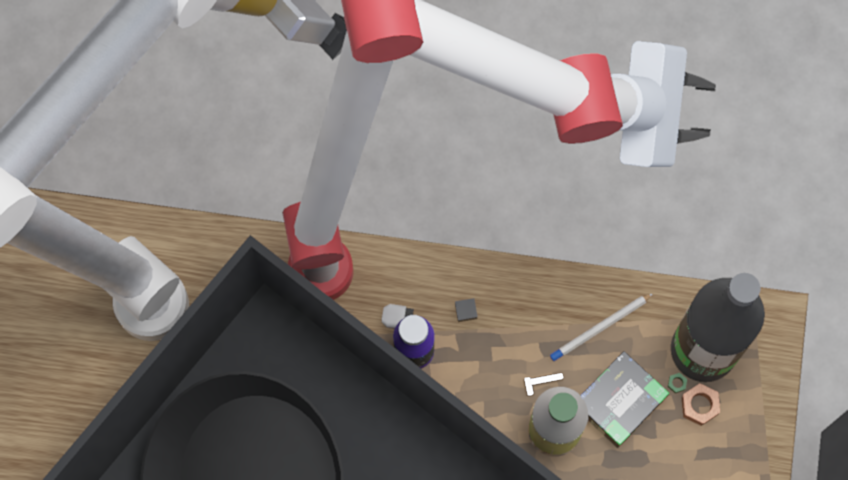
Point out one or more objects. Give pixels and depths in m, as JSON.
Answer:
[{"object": "bottle", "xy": [557, 421], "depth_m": 2.086}, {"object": "hex key", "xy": [540, 381], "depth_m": 2.234}]

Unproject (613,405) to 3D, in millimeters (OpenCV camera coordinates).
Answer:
(209, 182, 2206)

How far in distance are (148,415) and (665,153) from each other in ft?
2.306

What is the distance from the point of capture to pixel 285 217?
6.903 feet

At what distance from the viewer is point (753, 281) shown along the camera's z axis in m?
1.961

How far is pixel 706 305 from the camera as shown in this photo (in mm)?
2045

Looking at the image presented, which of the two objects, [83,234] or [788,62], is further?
[788,62]

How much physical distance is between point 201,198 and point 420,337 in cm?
115.4

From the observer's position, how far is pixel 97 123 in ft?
10.682

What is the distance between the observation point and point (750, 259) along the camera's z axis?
319.5 cm

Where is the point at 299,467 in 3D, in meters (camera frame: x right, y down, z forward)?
(-0.134, 0.244, 2.154)

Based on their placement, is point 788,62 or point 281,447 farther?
point 788,62

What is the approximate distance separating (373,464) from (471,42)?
2.508 ft

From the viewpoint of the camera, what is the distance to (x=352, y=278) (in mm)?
2269

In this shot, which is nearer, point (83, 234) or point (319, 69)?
point (83, 234)

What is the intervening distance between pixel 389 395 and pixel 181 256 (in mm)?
287

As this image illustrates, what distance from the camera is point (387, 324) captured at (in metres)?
2.245

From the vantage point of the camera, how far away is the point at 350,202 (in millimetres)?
3221
